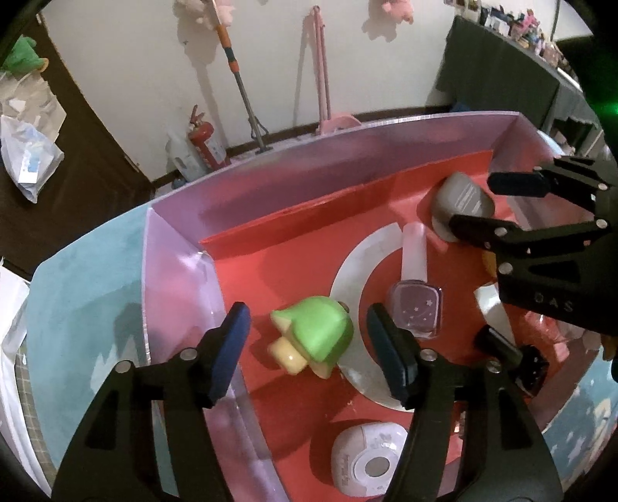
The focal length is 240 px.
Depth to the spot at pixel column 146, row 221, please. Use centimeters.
11.1 cm.
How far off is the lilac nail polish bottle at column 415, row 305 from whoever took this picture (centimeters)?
12.6 cm.
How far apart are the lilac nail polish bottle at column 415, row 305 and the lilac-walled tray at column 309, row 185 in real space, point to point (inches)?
3.9 in.
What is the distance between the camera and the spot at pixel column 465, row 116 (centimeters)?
12.7 cm.
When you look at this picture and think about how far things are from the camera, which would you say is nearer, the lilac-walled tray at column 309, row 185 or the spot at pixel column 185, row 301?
The spot at pixel column 185, row 301.
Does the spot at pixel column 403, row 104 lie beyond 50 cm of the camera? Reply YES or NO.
YES.
